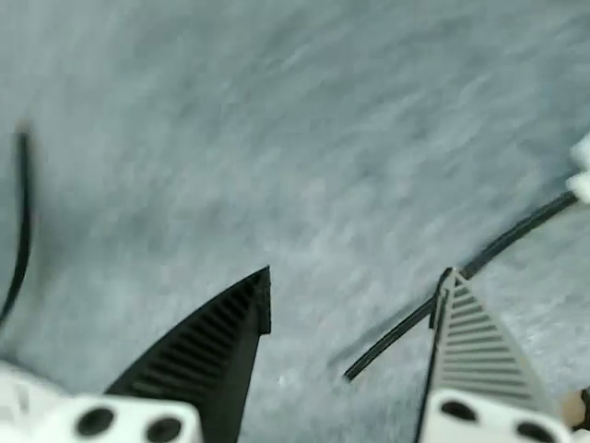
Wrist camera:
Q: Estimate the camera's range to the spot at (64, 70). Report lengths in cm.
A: 15.1 cm
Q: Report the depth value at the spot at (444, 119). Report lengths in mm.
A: 153 mm
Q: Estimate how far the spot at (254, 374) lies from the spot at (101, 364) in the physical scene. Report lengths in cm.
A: 7.6 cm
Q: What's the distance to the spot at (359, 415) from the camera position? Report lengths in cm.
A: 21.7 cm
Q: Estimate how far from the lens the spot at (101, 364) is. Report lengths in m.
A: 0.208 m
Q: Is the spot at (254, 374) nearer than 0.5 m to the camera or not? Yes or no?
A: yes
